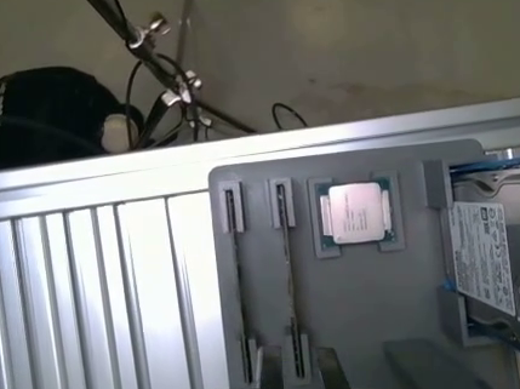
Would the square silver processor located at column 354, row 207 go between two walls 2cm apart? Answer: no
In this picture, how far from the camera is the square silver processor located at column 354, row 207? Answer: 34.2cm
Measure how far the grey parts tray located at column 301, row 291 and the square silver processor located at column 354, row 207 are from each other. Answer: 7.3cm
